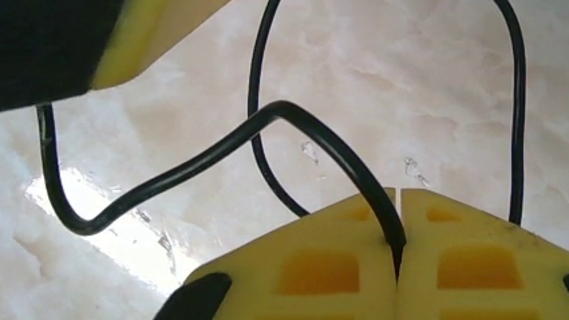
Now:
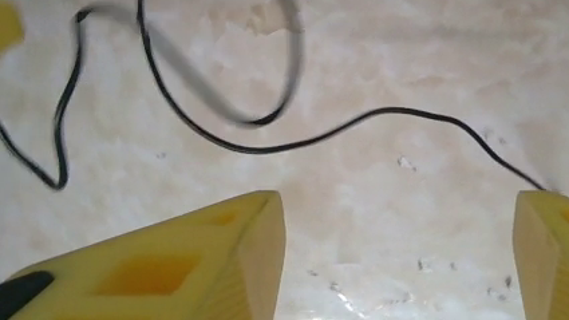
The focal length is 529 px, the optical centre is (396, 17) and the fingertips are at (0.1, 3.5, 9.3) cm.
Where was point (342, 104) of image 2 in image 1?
[269, 55]
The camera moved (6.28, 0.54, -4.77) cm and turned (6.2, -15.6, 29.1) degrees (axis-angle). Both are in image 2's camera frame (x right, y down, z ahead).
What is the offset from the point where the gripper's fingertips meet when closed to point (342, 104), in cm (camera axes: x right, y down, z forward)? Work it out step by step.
Same point in image 1: (269, 55)
Lens distortion: small
Corrected for the turn = (269, 55) rotated by (-6.2, 15.6, -29.1) degrees = (457, 131)
Parallax in x = 457 - 342 = 115 px
Pixels from centre = 457 - 396 = 61 px
Depth = (focal length * move right - pixels from centre * move ahead) / parallax = (529 * 6.28 - 61 * (-4.77)) / 115 = (3322.12 - (-290.97)) / 115 = 3613.09 / 115 = 31.4 cm
Right of the camera = (x - centre x) * depth / focal length = (342 - 396) * 31.4 / 529 = -3.2 cm
Down from the camera = (y - centre y) * depth / focal length = (104 - 17) * 31.4 / 529 = 5.2 cm
From the fingertips = (right, down, depth) - fingertips = (-3.2, 5.2, 31.4) - (0.1, 3.5, 9.3) = (-3.3, 1.7, 22.1) cm
Is that point where the fingertips would close? no
